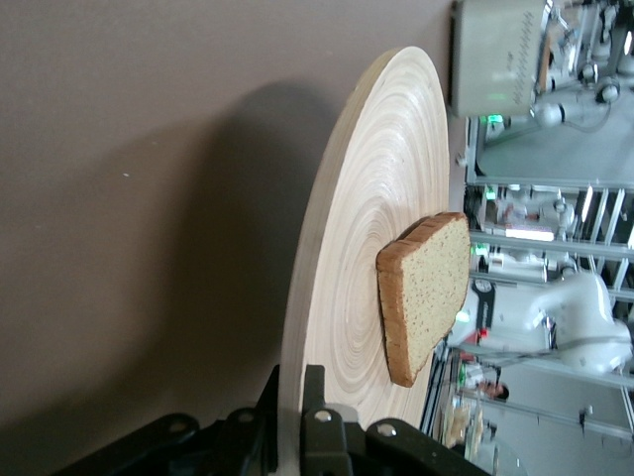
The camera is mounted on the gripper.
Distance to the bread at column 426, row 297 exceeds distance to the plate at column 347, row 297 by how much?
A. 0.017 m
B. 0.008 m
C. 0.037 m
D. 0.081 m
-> D.
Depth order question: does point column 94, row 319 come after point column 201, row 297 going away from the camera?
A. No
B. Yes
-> A.
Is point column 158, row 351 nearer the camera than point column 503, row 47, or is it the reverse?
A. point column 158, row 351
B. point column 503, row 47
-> A.
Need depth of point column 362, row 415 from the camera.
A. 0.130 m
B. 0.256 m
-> B.
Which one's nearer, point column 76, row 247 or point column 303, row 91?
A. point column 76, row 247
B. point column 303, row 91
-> A.
